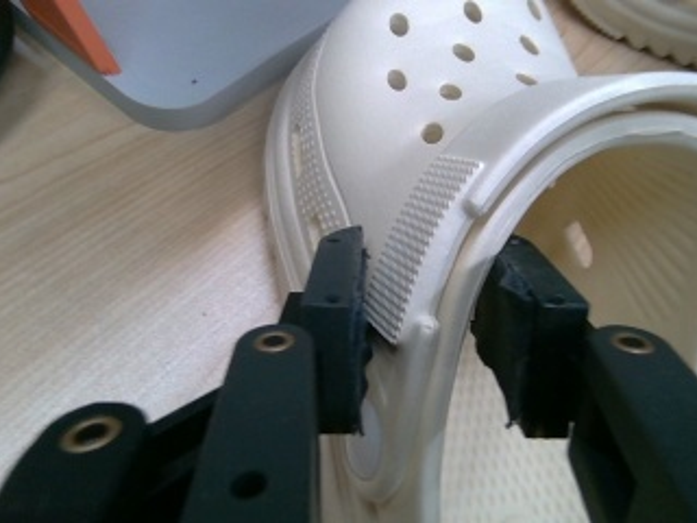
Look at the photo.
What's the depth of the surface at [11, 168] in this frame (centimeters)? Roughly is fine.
17 centimeters
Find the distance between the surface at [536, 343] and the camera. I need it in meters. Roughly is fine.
0.07 meters
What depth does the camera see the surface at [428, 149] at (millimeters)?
109 millimeters
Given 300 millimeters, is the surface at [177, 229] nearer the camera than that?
Yep
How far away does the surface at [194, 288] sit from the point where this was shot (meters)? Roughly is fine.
0.16 meters
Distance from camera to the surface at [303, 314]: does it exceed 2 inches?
Yep
